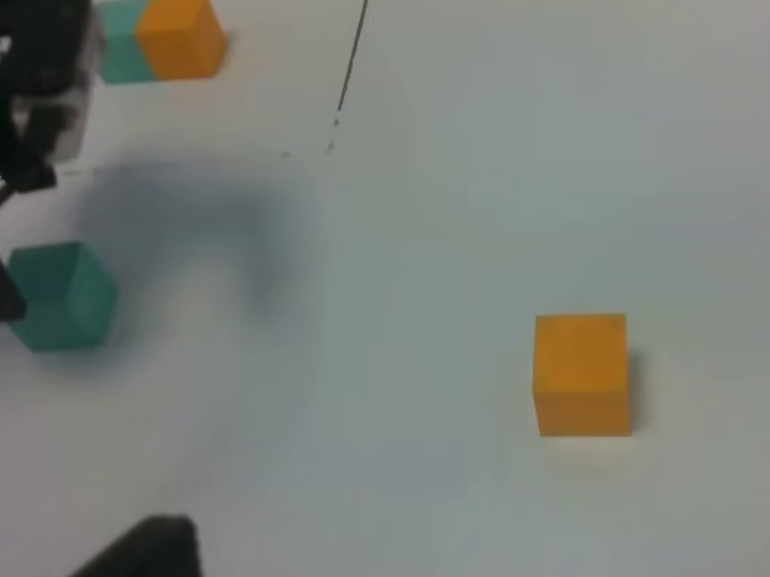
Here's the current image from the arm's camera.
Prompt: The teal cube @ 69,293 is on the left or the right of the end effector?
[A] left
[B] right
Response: [A]

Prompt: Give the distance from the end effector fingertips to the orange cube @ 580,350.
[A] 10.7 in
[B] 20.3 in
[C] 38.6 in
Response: [A]

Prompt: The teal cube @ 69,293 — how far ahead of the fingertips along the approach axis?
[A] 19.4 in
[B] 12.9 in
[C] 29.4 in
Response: [B]

